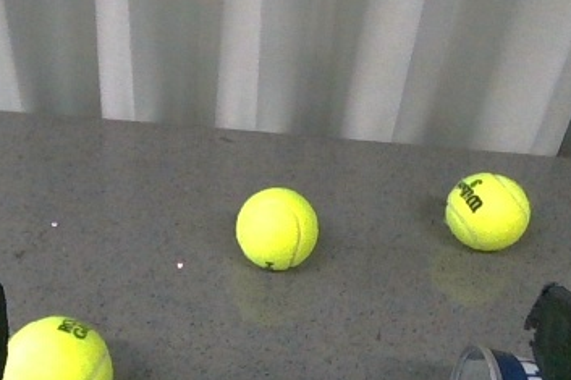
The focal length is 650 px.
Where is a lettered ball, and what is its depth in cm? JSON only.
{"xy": [489, 207], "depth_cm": 53.7}
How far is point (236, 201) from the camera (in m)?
0.62
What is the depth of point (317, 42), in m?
0.69
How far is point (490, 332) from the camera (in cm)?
48.5
